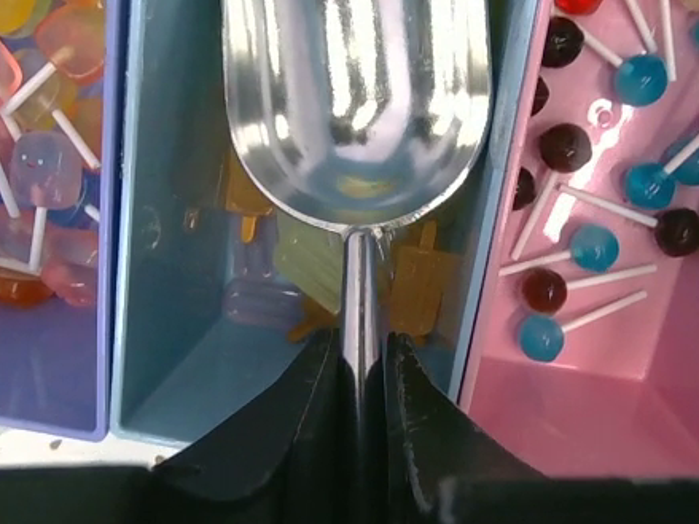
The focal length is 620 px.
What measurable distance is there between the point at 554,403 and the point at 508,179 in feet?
0.286

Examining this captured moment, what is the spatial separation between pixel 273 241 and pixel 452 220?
0.054 metres

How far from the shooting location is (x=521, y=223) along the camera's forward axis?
0.179m

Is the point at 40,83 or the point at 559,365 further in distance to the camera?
the point at 559,365

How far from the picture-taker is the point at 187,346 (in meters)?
0.170

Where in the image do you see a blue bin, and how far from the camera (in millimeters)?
(175, 254), 150 millimeters

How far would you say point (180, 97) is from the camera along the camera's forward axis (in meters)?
0.134

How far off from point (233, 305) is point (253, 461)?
11.5 cm

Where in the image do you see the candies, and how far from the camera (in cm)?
(640,77), 16.0 cm

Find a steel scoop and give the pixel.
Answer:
(360, 45)

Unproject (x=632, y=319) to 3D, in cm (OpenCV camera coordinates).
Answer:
(8.7, 1.8, 18.5)

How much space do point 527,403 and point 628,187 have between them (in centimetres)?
6.9

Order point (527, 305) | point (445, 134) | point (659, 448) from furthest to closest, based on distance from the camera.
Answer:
1. point (527, 305)
2. point (659, 448)
3. point (445, 134)

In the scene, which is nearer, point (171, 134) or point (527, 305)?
point (171, 134)

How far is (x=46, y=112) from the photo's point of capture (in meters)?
0.176

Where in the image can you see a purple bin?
(26, 363)

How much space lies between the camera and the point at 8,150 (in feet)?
0.576

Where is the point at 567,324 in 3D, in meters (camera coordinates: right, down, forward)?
(0.066, 0.019, 0.184)

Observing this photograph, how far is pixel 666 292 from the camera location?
0.182 metres

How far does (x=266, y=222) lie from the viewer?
0.608ft

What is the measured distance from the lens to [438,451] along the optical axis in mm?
83
